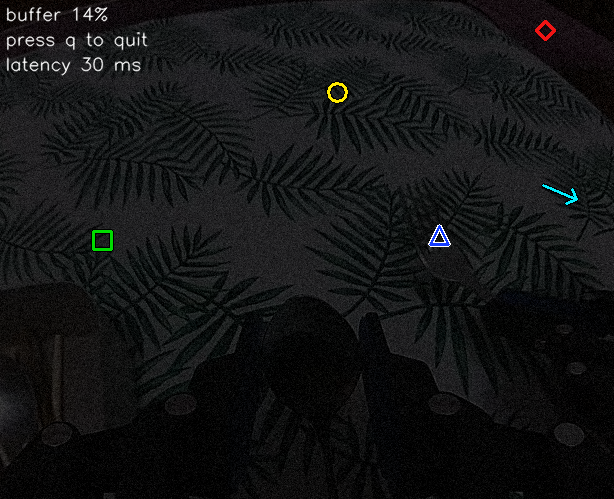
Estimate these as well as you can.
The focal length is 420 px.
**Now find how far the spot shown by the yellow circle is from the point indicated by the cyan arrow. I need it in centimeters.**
approx. 24.5 centimeters

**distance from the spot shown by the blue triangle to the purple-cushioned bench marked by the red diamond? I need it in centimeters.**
approx. 93.0 centimeters

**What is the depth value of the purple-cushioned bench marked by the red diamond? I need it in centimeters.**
approx. 79.7 centimeters

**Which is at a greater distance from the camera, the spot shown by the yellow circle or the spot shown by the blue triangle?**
the spot shown by the yellow circle

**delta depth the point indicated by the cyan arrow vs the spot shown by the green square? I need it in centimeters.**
approx. 4.1 centimeters

